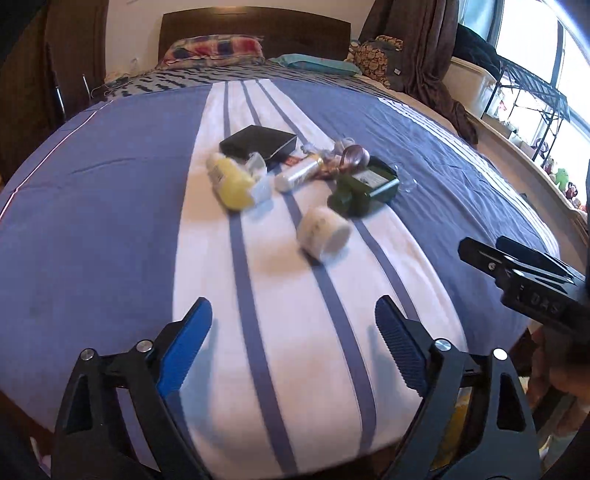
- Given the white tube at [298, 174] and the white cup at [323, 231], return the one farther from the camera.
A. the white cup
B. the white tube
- B
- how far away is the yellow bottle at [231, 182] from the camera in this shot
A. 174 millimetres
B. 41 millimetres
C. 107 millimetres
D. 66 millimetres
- A
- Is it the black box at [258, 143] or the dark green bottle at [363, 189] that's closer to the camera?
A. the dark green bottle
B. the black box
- A
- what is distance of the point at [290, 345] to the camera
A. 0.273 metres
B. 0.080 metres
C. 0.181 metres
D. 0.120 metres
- D
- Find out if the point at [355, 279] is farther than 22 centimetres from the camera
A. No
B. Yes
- A
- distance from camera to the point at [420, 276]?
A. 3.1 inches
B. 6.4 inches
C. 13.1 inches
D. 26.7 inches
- B
